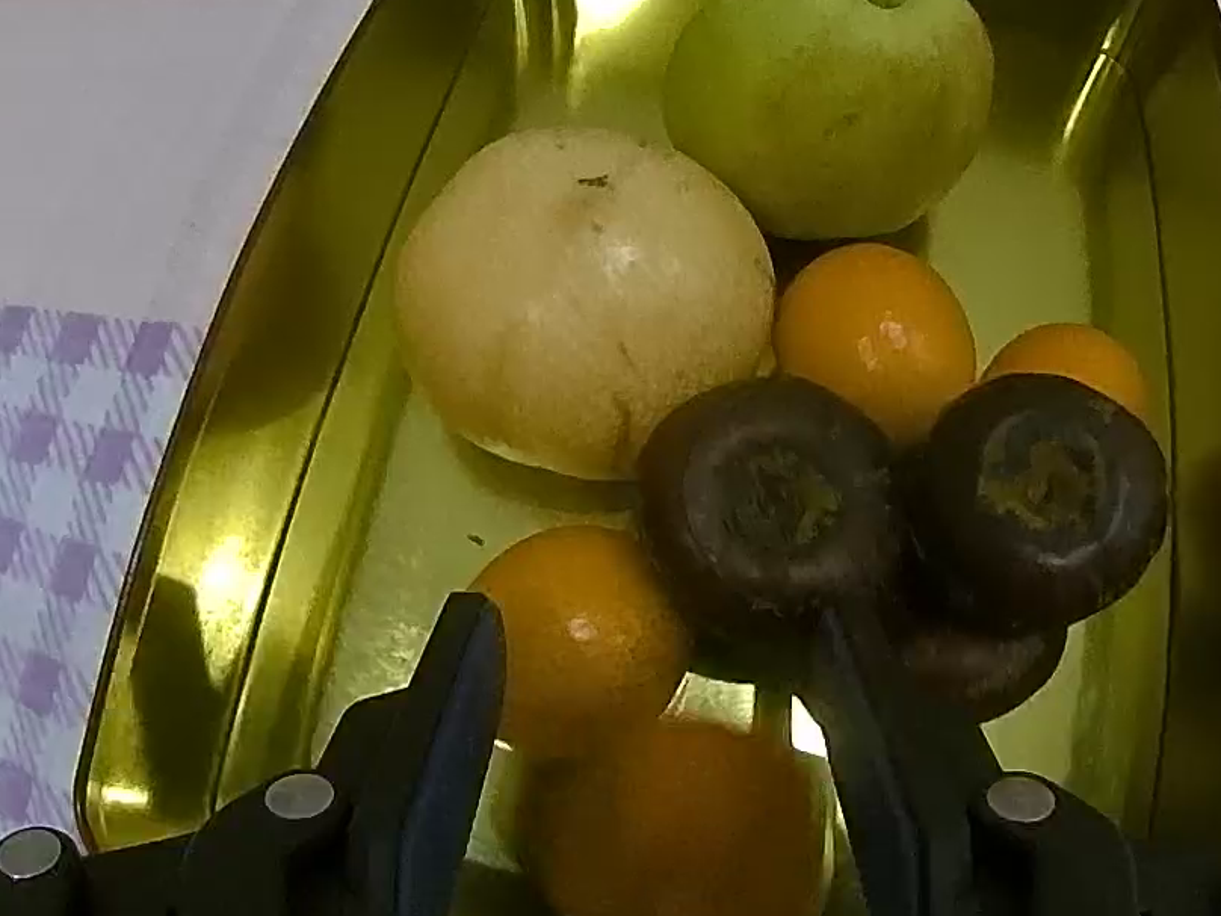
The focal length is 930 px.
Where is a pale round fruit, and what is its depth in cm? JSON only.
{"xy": [587, 278], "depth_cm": 13.9}
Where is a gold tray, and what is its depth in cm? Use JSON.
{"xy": [318, 517], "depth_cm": 17.1}
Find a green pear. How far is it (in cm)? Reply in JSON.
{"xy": [830, 88], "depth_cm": 14.7}
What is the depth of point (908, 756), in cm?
8.1
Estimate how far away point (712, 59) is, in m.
0.16
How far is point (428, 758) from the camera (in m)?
0.08
